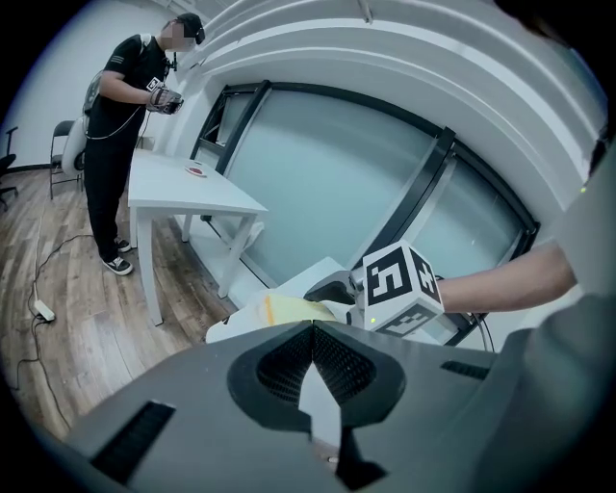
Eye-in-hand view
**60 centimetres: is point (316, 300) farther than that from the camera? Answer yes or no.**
No.

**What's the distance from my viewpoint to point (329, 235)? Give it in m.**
Close to 1.006 metres.

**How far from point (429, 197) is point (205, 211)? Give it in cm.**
Around 116.5 centimetres.

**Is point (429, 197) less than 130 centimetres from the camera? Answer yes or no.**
Yes.

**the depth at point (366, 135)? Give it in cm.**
Close to 79.8 centimetres.

